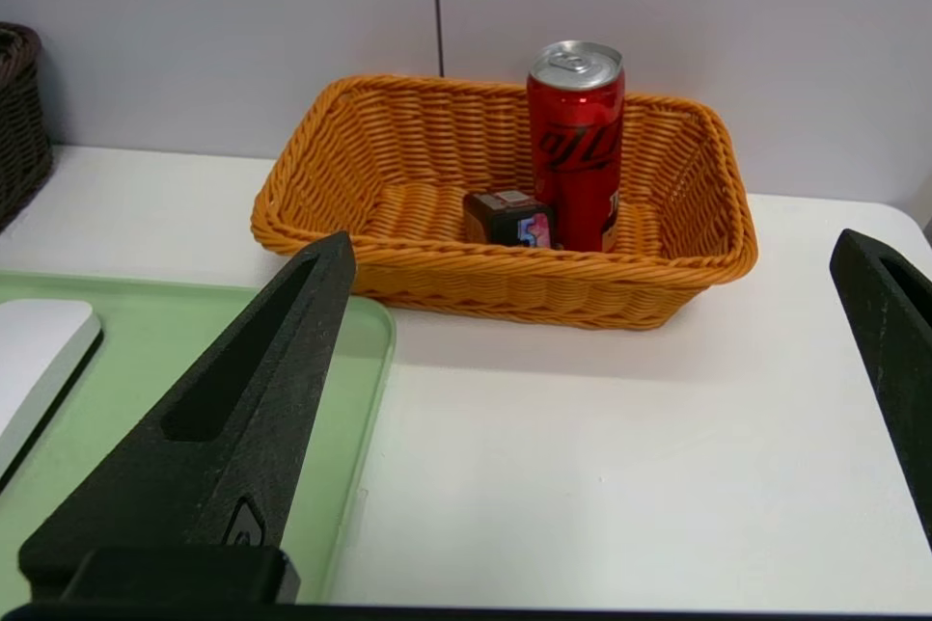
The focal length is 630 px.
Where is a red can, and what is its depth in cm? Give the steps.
Position in the image: (576, 77)
Edges: (532, 144), (620, 148)
Apparent size = sqrt((620 - 532)**2 + (148 - 144)**2) = 88 px
Real size ~ 5.2 cm
Depth = focal length * real size / apparent size = 630 * 5.2 / 88 = 37.2 cm
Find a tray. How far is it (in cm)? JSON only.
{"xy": [165, 318], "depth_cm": 40.8}
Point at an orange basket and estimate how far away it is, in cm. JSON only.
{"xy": [404, 142], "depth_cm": 49.5}
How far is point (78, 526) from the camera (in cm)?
6.8
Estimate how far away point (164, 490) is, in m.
0.073
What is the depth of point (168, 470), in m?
0.075
